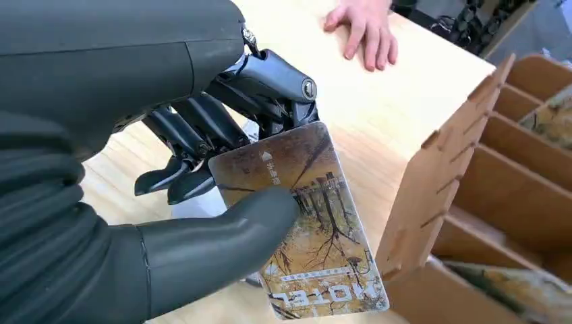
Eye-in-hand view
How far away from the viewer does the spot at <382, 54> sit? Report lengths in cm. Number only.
38.1
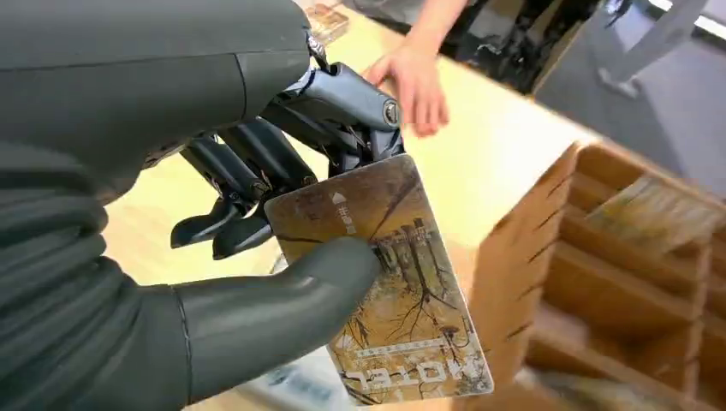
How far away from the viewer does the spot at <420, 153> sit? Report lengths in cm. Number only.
40.1
